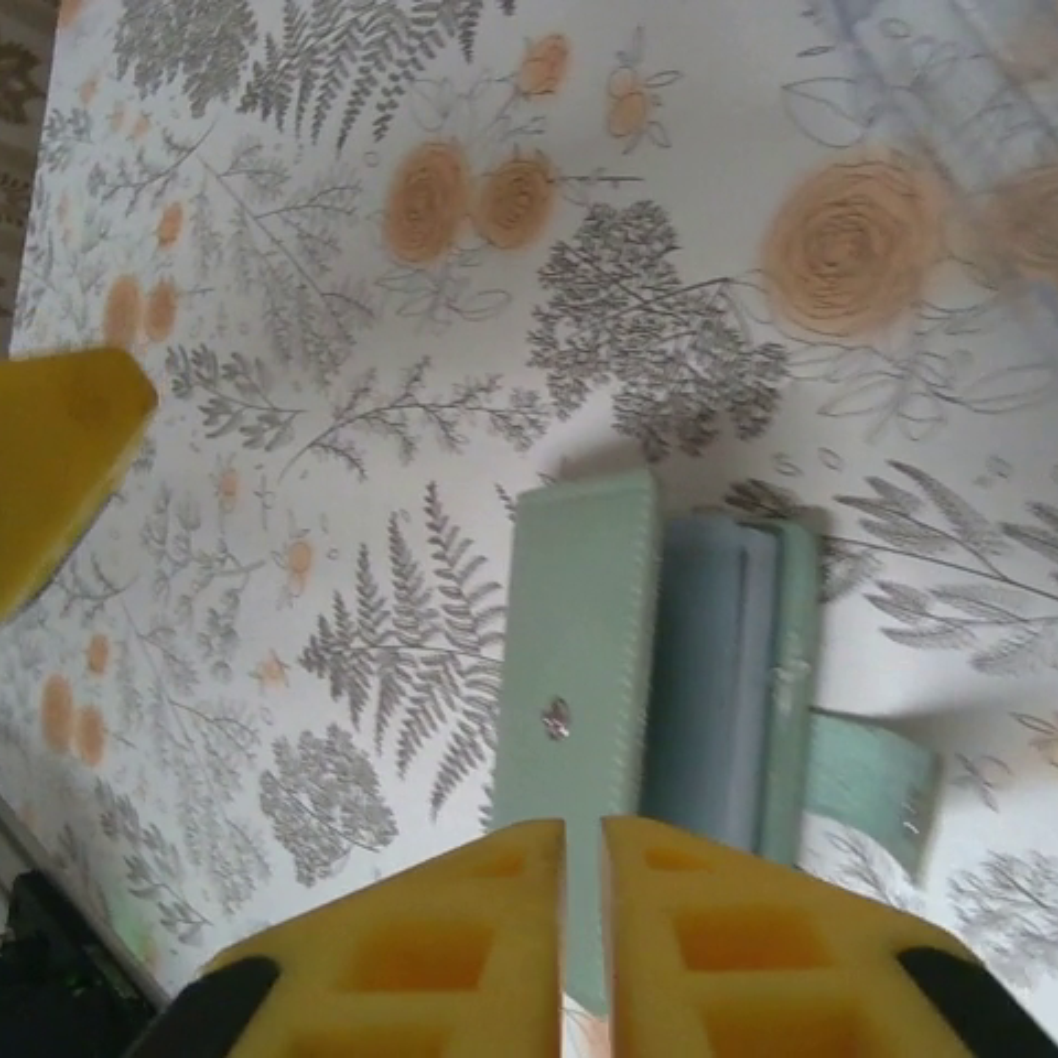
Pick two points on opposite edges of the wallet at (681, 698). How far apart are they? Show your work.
Actual size ≈ 8.3 cm
Edges: (495, 787), (816, 635)
Apparent size = √((816 − 495)² + (787 − 635)²) = 355 px
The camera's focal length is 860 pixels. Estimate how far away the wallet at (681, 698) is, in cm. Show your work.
Distance from the camera = focal length × actual size / apparent size = 860 × 8.3 / 355 = 20.1 cm
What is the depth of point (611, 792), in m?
0.169
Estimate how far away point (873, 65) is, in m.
0.187
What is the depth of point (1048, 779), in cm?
15.9
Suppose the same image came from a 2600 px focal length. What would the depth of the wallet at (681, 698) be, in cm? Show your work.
Distance from the camera = focal length × actual size / apparent size = 2600 × 8.3 / 355 = 60.8 cm
